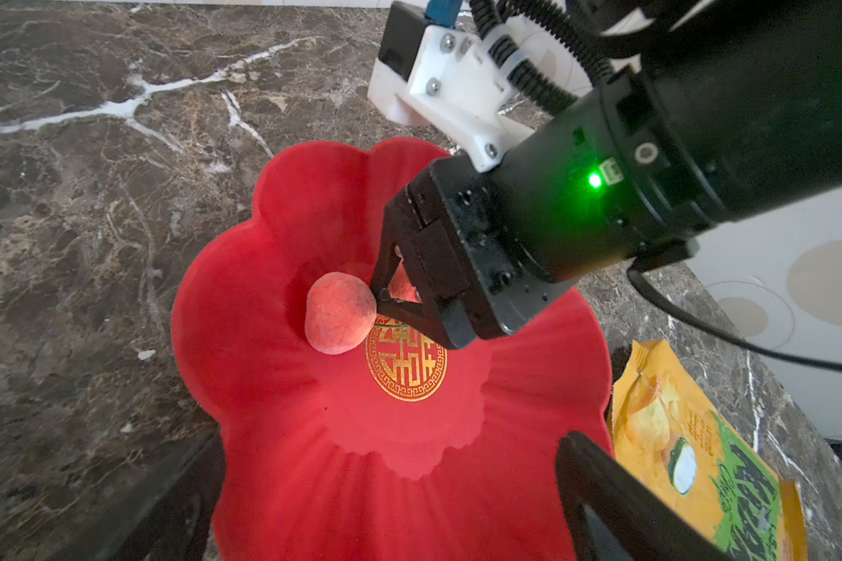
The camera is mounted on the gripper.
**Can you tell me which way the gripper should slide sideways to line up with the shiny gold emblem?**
right

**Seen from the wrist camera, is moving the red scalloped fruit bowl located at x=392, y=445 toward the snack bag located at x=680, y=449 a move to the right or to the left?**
right

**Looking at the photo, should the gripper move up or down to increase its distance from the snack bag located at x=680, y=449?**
up

